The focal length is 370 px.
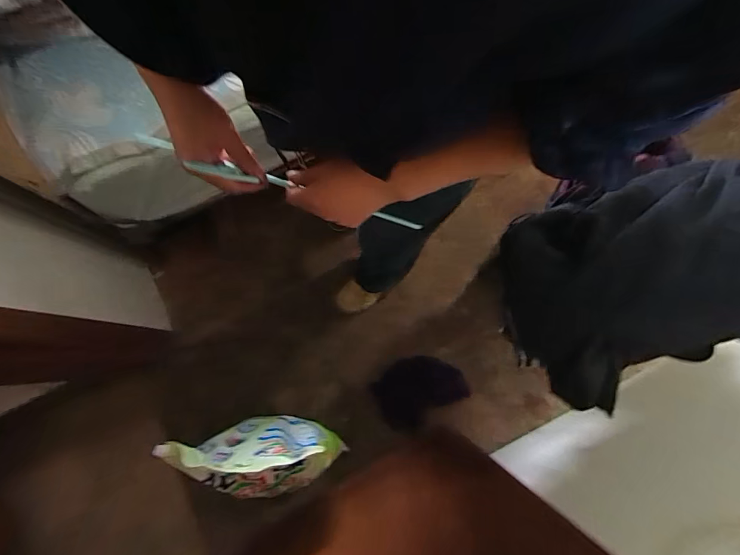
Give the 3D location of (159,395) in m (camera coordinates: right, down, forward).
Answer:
(-1.013, 0.566, 1.773)

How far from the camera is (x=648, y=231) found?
42.6cm

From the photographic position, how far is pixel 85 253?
3.070 ft

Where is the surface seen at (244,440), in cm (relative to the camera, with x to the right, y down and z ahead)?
(-28.8, 37.2, 84.6)

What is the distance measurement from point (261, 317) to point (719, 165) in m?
1.046

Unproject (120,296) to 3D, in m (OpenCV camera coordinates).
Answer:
(-0.682, 0.051, 1.011)

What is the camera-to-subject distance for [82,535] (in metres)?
1.455

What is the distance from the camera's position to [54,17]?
716 millimetres

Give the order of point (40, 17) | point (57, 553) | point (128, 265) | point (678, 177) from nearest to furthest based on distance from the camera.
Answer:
point (678, 177), point (40, 17), point (128, 265), point (57, 553)

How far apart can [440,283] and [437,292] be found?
1.31 inches

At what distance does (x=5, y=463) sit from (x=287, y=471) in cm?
120.4

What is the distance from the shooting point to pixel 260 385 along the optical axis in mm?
1093

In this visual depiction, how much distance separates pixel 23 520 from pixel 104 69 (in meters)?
1.609

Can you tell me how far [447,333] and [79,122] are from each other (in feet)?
3.398

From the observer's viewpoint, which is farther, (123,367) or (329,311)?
(123,367)

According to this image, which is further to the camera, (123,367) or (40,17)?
(123,367)

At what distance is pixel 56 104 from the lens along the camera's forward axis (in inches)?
29.06

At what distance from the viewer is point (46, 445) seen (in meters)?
1.402

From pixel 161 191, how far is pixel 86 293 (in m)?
0.314

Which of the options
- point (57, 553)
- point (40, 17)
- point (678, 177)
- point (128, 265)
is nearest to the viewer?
point (678, 177)

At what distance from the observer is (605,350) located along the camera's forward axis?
0.475 metres

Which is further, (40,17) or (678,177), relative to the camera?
(40,17)

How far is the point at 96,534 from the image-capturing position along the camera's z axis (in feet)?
4.879
